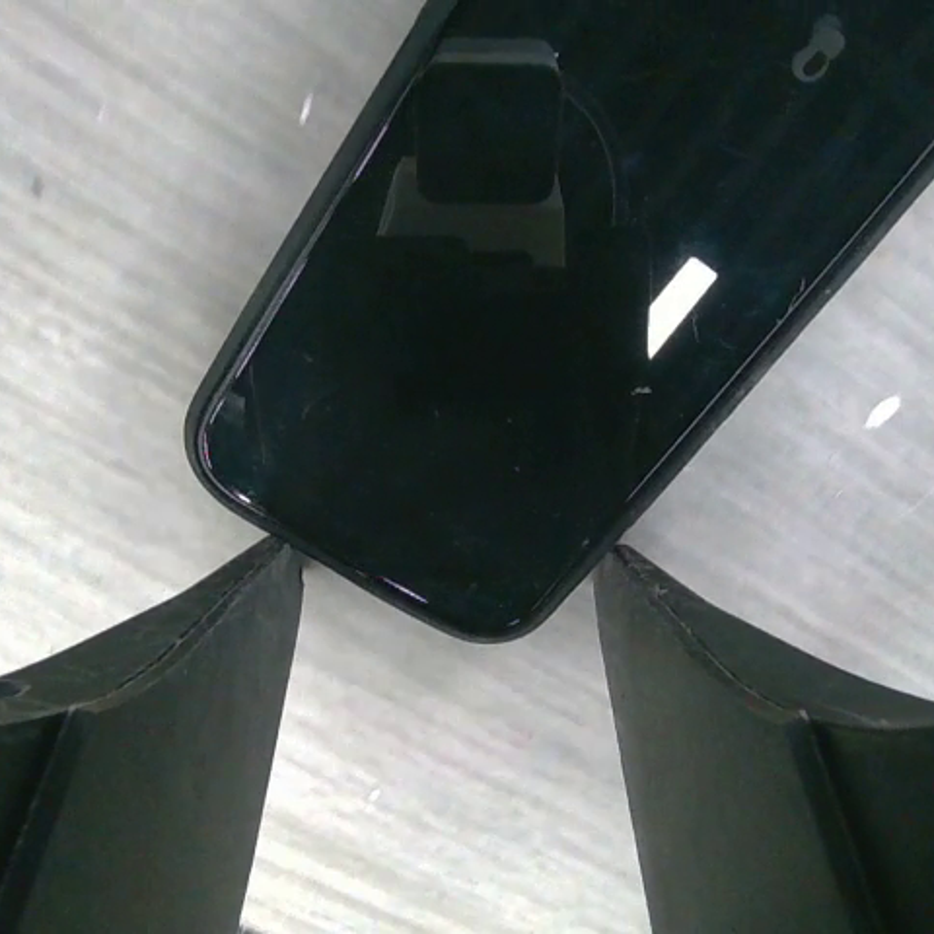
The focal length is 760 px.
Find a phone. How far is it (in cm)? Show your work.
Position in the image: (584, 209)
Edges: (406, 41), (773, 358)
Apparent size = √((773 - 406)² + (358 - 41)²) = 485 px
Physical size ≈ 7.5 cm
Depth = focal length · physical size / apparent size = 760 · 7.5 / 485 = 11.8 cm
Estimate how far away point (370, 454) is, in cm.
13.0
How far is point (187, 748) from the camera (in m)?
0.088
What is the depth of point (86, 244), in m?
0.127
